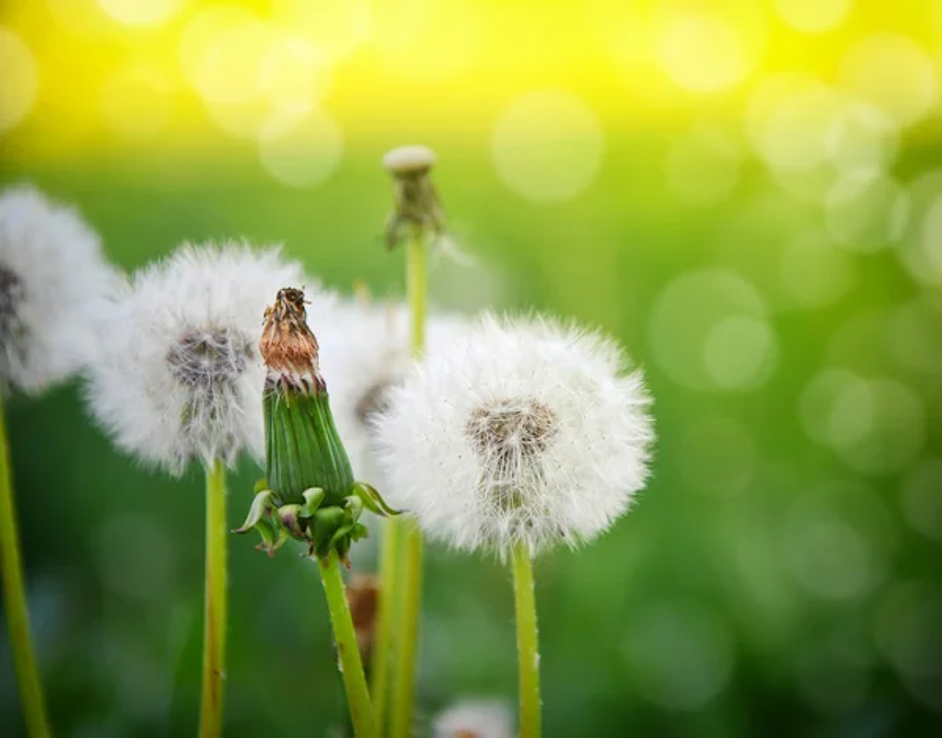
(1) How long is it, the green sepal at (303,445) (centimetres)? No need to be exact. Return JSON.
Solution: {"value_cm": 2}
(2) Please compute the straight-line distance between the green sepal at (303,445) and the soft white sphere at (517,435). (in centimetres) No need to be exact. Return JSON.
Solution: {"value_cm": 4}
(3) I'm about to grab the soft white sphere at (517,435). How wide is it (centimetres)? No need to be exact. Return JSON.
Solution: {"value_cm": 4}
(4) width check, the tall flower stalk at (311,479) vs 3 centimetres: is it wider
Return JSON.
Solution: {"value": false}
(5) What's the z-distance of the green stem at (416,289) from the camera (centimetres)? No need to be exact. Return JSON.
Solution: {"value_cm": 27}
